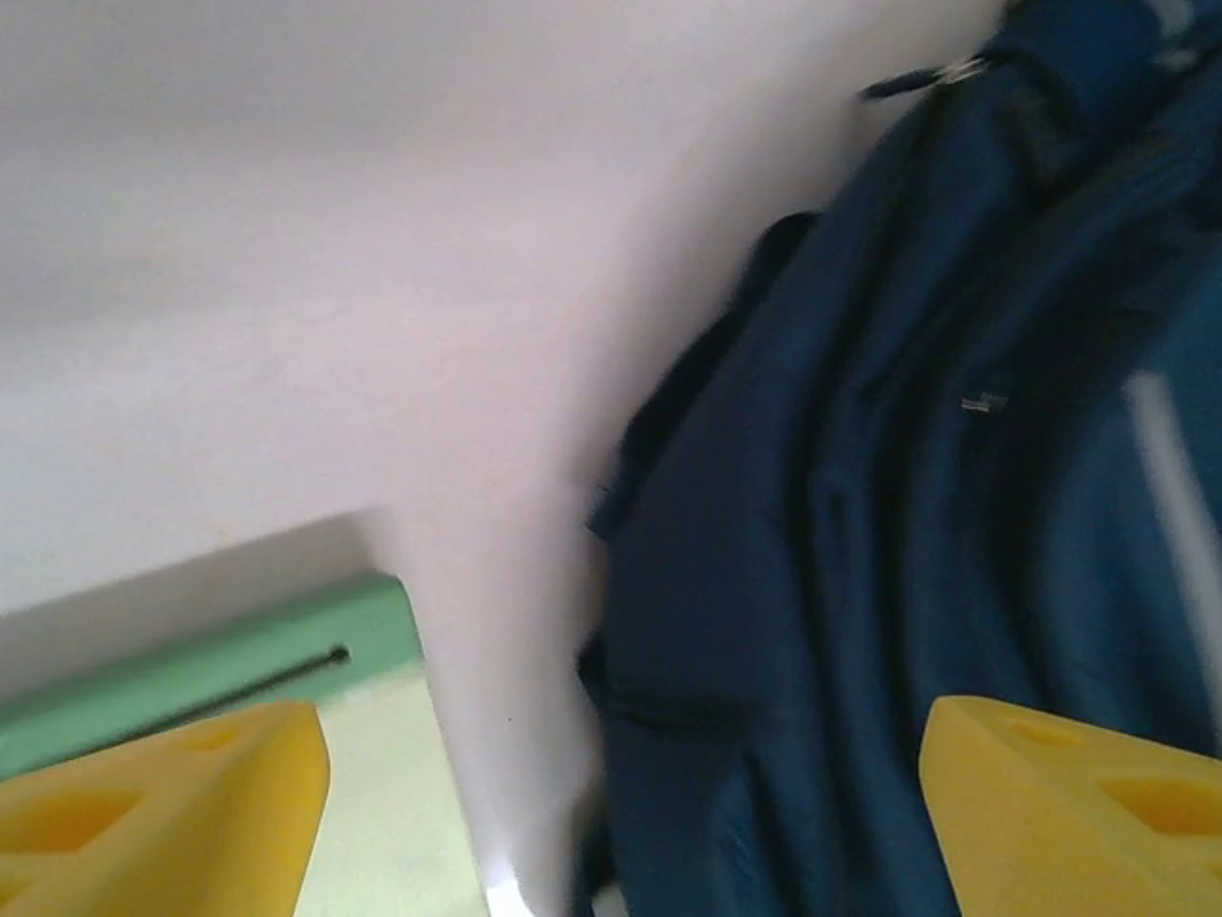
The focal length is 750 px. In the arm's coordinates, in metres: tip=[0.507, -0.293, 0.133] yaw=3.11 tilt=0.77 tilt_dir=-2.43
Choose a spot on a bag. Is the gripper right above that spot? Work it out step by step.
Bag: pixel (923, 478)
Spot straight below the gripper: (395, 634)
Offset right in the image ≈ 0.110 m
Offset up in the image ≈ 0.031 m
Image right, in the arm's axes = (cos(yaw), sin(yaw)) = (cos(3.11), sin(3.11)) = (-1.000, 0.032)
Image up, in the arm's axes = (-sin(yaw), cos(yaw)) = (-0.032, -1.000)
Move = offset right × image right + offset up × image up = 0.110 × (-1.000, 0.032) + 0.031 × (-0.032, -1.000) = (-0.111, -0.027) m
Target = tip + move = (0.507, -0.293) + (-0.111, -0.027) = (0.396, -0.320) m
Distance to move = √((-0.111)² + (-0.027)²) = 0.114 m
Lined up (within 0.02 m)? 0.114 ≥ 0.02, so no
